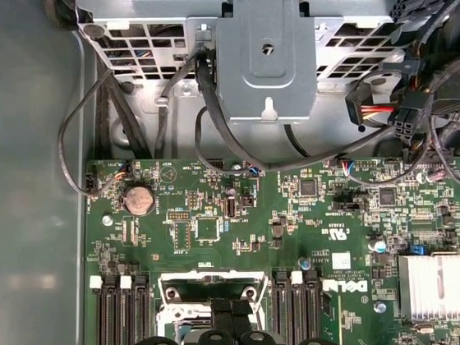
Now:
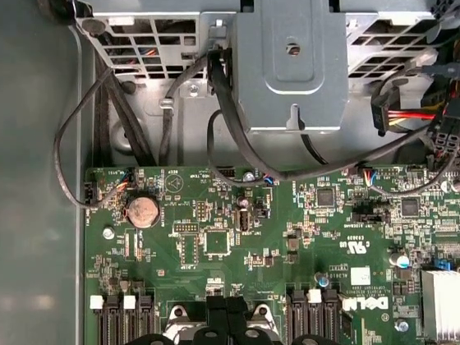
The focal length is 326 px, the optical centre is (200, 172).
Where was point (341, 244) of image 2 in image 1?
[323, 231]
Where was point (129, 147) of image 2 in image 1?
[127, 142]
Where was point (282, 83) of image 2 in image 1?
[257, 78]
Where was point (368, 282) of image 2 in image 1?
[348, 267]
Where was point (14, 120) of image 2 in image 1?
[23, 112]
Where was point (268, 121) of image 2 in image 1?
[245, 111]
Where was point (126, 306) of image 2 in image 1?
[122, 286]
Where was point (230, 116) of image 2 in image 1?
[213, 109]
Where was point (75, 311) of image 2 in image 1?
[76, 291]
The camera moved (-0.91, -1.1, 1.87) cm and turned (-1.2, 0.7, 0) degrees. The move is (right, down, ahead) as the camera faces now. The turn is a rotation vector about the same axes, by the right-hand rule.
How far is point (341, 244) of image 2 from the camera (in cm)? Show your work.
Match in image 1: (323, 231)
Lens distortion: small
With the camera's turn undone = (323, 231) rotated by (1.2, -0.7, 0) degrees = (318, 224)
Parallax in x = 318 - 341 = -23 px
Pixels from centre = 318 - 200 = 118 px
Depth = (focal length * move right - pixels from centre * move ahead) / parallax = (326 * (-0.91) - 118 * 1.87) / (-23) = (-296.66 - 220.66) / (-23) = -517.32 / (-23) = 22.5 cm
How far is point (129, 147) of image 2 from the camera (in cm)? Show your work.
Match in image 1: (127, 142)
Lens distortion: small
With the camera's turn undone = (127, 142) rotated by (1.2, -0.7, 0) degrees = (123, 135)
Parallax in y = 135 - 147 = -12 px
Pixels from centre = 135 - 172 = -37 px
Depth = (focal length * move down - pixels from centre * move ahead) / parallax = (326 * (-1.1) - (-37) * 1.87) / (-12) = (-358.6 - (-69.19)) / (-12) = -289.41 / (-12) = 24.1 cm
